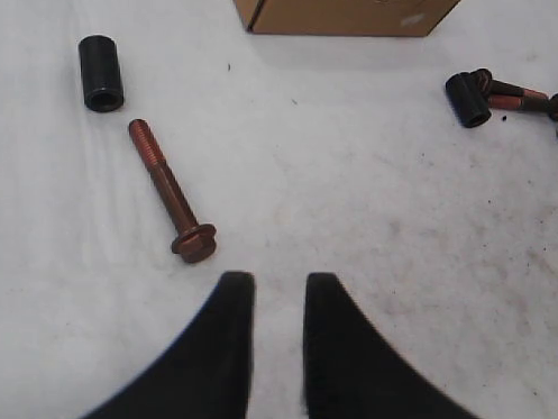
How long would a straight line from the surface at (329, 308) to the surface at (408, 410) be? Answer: About 0.030 meters apart.
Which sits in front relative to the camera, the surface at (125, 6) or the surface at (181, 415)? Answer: The surface at (181, 415) is nearer the lens.
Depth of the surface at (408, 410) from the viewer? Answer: The camera is 0.071 meters from the surface at (408, 410).
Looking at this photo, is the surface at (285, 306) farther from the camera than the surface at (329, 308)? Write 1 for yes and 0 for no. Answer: 1
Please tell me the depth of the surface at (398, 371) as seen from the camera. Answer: I'd say 0.081 meters.
